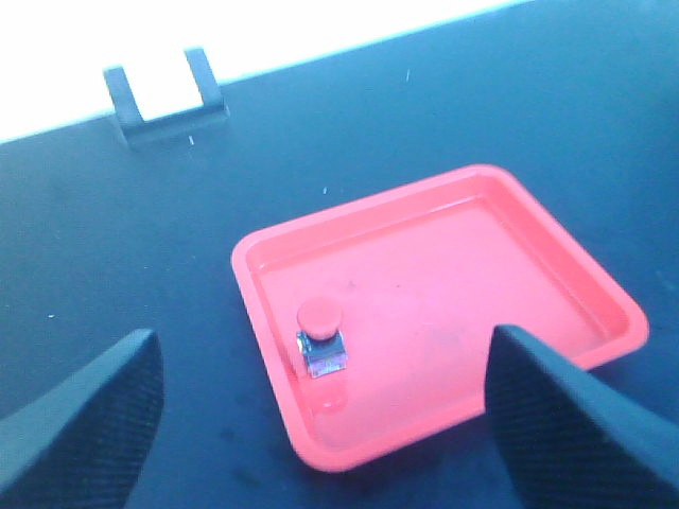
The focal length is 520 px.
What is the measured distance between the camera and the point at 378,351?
1.609ft

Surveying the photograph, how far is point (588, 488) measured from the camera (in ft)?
0.268

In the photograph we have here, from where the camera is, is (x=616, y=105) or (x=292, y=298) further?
(x=616, y=105)

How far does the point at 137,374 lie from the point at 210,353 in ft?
1.373

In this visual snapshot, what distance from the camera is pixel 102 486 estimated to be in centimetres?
9.0

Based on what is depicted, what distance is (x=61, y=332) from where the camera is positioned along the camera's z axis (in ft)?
1.734

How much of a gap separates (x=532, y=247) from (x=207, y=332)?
35.0 cm

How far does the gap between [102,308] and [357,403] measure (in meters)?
0.283

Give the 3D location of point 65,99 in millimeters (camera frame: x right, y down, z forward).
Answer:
(-379, -192, 755)

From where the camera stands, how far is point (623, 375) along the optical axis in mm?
466

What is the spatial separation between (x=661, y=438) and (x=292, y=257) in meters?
0.506

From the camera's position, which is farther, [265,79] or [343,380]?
[265,79]

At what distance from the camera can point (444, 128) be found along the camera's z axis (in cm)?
72.3

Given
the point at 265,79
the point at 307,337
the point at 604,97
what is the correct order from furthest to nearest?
the point at 265,79 → the point at 604,97 → the point at 307,337

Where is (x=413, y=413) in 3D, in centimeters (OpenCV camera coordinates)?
(7.1, 15.4, 45.0)

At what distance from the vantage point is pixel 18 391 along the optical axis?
1.597 feet

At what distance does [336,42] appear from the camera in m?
0.876

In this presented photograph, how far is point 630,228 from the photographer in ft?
1.909

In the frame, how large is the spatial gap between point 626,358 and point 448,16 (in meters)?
0.676

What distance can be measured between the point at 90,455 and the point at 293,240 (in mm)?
483

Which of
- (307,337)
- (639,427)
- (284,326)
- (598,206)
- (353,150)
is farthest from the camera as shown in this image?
(353,150)

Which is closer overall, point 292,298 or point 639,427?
point 639,427

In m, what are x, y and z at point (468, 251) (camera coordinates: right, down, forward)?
(0.149, 0.021, 0.567)
